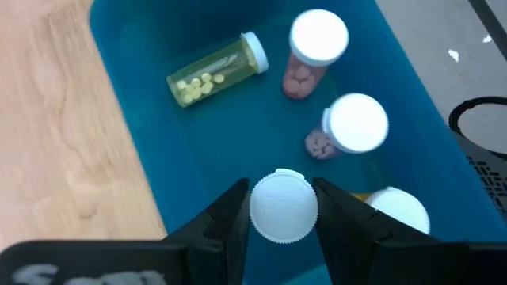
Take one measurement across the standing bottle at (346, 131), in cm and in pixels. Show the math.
True span ≈ 2.5 cm
Edges: (340, 97), (350, 152)
Span in the image = √((350 − 340)² + (152 − 97)²) = 56 px
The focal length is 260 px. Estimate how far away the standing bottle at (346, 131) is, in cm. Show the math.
Distance = focal length × true span ÷ span in the image = 260 × 2.5 ÷ 56 = 11.6 cm
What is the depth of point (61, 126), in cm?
17.4
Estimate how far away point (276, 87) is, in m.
0.18
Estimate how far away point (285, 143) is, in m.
0.17
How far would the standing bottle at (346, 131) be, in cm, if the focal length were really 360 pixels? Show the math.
Distance = focal length × true span ÷ span in the image = 360 × 2.5 ÷ 56 = 16.1 cm
